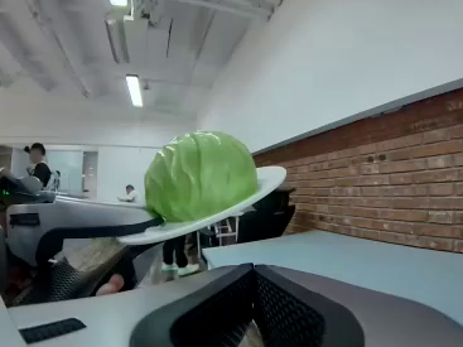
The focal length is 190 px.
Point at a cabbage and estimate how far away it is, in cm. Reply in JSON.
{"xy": [201, 173], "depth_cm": 12.4}
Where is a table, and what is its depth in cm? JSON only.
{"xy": [416, 269], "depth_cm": 49.3}
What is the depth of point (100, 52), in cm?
227.5
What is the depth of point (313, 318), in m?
0.061
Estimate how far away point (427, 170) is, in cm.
65.7
